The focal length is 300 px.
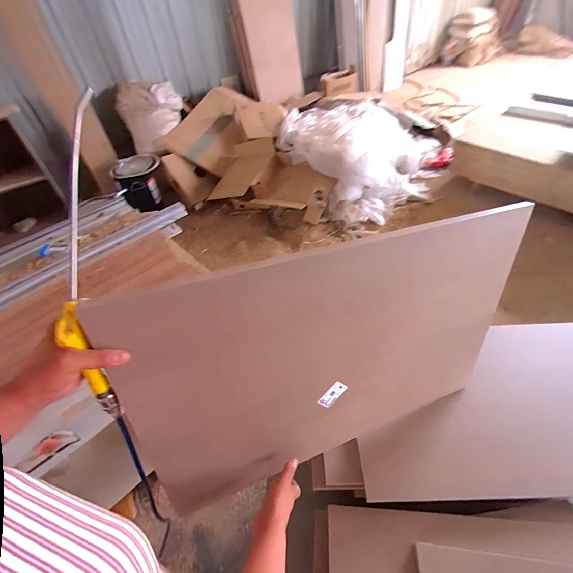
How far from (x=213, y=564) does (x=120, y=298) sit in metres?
1.29

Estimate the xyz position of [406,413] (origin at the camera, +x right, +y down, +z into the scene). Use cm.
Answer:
(32.3, 34.2, 80.8)

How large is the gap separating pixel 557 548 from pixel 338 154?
2500mm

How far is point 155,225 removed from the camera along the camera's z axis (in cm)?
115.7

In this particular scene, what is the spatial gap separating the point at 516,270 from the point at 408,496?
6.023 ft

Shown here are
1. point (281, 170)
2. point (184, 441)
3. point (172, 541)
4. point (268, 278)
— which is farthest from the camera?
point (281, 170)

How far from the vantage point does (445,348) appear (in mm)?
745

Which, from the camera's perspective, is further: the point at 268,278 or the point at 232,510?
the point at 232,510

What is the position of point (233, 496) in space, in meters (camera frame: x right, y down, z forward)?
(-0.229, 0.904, 1.290)

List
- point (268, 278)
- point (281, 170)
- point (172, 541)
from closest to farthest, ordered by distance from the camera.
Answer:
point (268, 278) → point (172, 541) → point (281, 170)

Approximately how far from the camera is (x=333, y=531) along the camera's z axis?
0.73m

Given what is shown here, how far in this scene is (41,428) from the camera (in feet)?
2.56

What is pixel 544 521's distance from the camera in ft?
2.32

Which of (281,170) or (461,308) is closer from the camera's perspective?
(461,308)

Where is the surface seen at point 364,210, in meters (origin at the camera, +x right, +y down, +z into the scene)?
(0.673, -0.659, 2.597)

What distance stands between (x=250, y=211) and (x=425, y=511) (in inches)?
96.39

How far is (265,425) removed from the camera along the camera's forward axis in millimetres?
587

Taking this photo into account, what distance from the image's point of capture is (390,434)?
0.80 metres

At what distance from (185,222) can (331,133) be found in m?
1.46

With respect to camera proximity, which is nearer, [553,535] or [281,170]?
[553,535]

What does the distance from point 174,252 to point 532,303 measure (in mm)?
2064

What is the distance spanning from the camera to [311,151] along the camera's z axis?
98.37 inches

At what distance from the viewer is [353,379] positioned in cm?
64.5
